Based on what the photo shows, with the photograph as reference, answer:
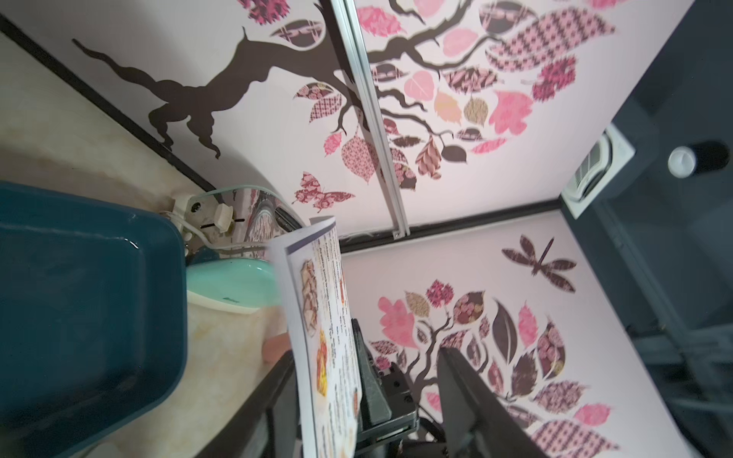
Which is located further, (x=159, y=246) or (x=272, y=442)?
(x=159, y=246)

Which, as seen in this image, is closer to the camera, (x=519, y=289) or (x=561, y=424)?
(x=561, y=424)

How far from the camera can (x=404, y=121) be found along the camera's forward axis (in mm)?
551

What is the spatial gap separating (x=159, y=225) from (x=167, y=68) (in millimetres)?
241

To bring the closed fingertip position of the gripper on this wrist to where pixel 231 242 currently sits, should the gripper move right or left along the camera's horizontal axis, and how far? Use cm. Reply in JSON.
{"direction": "left", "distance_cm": 22.6}

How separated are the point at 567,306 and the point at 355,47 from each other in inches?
32.54

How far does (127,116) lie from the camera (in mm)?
464

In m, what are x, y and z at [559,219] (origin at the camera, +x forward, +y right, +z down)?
(0.838, 0.623, -0.002)

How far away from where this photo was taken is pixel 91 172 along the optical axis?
14.92 inches

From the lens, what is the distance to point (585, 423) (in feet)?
2.02

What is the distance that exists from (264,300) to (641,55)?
866mm

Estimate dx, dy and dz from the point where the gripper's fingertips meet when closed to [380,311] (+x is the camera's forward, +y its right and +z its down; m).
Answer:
(0.748, 0.039, 0.230)

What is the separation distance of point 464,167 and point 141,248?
705 millimetres

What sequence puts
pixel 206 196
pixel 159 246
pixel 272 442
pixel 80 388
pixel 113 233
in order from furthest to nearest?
1. pixel 206 196
2. pixel 159 246
3. pixel 113 233
4. pixel 80 388
5. pixel 272 442

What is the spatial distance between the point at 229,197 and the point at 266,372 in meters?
0.47

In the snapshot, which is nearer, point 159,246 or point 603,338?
point 159,246

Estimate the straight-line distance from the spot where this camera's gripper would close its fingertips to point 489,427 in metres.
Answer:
0.04

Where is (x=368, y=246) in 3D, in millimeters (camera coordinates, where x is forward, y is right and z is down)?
(952, 0, 91)

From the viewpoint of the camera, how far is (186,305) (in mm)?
409

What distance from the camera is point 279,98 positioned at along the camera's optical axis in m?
0.49

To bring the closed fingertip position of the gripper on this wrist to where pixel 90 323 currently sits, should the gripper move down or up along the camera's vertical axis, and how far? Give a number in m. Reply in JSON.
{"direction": "down", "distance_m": 0.080}

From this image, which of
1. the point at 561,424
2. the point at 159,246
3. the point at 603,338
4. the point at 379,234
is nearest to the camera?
the point at 159,246

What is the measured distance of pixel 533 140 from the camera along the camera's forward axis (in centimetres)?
62.5

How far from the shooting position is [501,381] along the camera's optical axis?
68.9 centimetres

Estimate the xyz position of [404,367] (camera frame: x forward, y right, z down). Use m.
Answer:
(0.754, 0.105, 0.407)

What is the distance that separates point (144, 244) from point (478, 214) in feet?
2.92

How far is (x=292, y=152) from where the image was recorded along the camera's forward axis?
603 mm
